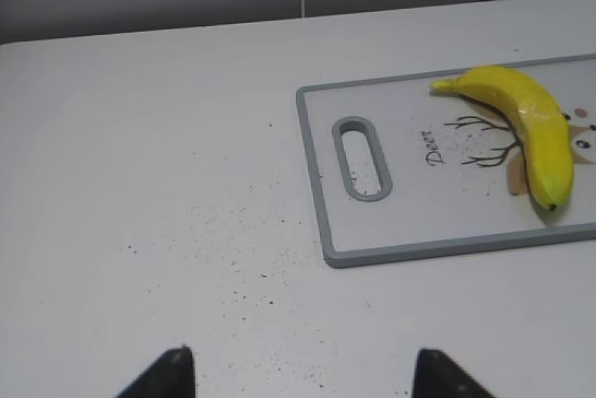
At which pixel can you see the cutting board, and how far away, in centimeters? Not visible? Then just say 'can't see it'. x=432, y=247, 41.0 cm
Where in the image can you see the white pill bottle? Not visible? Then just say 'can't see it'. can't see it
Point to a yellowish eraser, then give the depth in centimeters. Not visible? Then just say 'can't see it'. can't see it
